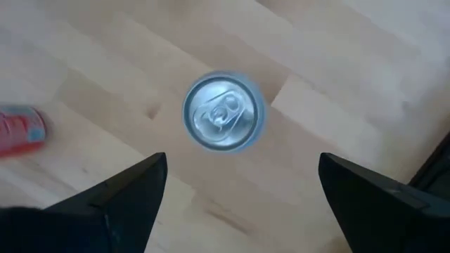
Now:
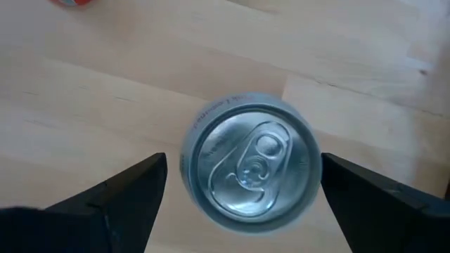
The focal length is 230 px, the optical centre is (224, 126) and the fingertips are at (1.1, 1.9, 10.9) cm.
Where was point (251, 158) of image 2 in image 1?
[220, 107]
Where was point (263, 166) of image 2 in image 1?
[225, 113]
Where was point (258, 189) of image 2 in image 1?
[219, 126]
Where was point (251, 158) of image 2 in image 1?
[220, 107]
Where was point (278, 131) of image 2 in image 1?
[239, 96]
